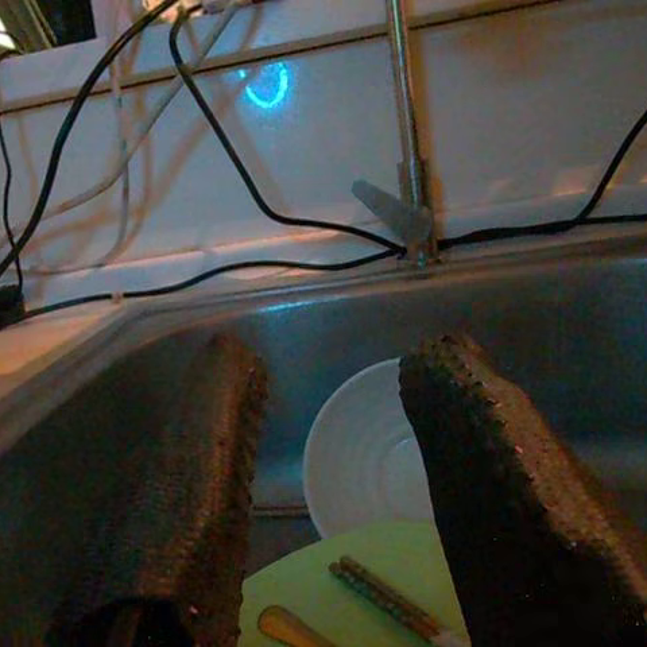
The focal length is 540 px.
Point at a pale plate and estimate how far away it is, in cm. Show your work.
Position in the image: (363, 471)
Opposite edges: (343, 385), (373, 520)
Span in pixels = sqrt((373 - 343)^2 + (520 - 385)^2) = 138 px
Real span: about 10.6 cm
Depth = focal length * real span / span in pixels = 540 * 10.6 / 138 = 41.5 cm
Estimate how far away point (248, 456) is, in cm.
7.3
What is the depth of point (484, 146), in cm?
49.7
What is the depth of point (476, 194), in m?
0.518
